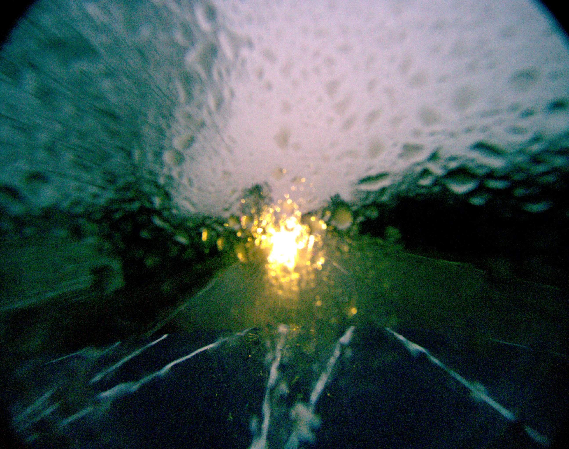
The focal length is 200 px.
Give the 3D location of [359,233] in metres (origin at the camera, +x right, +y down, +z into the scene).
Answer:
(10.48, 0.99, 28.51)

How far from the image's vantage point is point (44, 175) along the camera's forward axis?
5.58 m

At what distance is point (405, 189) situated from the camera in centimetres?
2053

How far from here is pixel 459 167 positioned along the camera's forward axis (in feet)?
40.4

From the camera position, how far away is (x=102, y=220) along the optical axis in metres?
6.32

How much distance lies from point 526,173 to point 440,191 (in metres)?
4.59

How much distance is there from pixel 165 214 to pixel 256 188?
2943 cm

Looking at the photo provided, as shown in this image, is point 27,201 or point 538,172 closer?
point 27,201

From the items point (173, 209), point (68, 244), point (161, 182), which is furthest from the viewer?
point (68, 244)

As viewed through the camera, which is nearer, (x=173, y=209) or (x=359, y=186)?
(x=173, y=209)

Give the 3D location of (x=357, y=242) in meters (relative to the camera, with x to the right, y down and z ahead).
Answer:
(5.90, 1.31, 16.41)

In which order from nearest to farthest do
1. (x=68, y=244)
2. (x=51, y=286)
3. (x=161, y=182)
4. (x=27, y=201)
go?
(x=27, y=201)
(x=161, y=182)
(x=51, y=286)
(x=68, y=244)

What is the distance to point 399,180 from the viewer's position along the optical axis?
65.0 ft

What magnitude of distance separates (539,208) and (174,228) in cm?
1545

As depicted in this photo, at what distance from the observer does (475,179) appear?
1185cm

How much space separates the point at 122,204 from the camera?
7.30m

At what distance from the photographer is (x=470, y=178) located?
11.8 metres

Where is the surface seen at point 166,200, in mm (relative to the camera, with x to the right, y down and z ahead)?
(-5090, -1101, 8548)

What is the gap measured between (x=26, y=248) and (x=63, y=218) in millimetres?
48006

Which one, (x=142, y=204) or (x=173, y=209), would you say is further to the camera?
(x=173, y=209)

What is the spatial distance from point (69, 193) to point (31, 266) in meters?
23.8

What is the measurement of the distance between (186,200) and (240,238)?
9.79 metres

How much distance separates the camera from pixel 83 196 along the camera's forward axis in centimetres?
662
